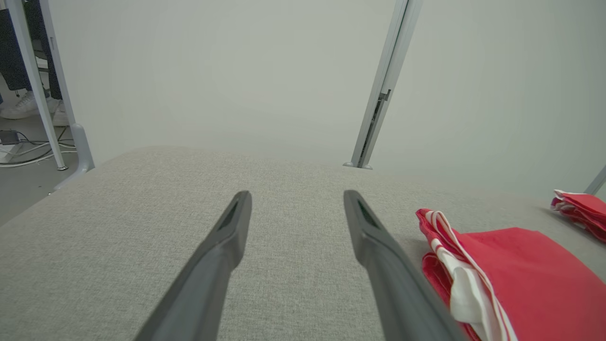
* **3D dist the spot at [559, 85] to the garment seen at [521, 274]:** 90.3 centimeters
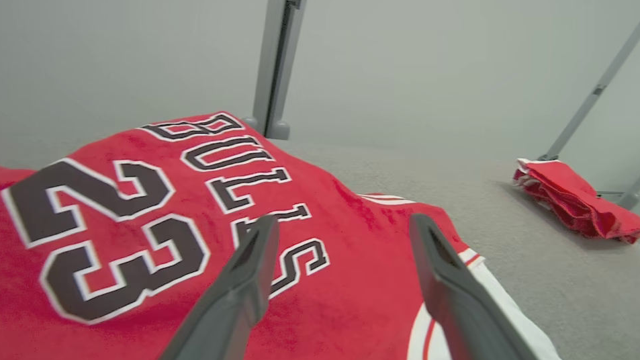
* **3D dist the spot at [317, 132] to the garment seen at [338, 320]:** 65.3 centimeters
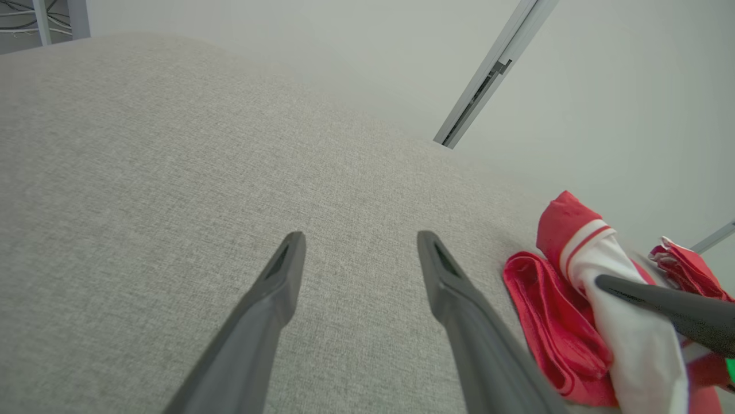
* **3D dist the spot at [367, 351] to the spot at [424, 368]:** 3.6 centimeters
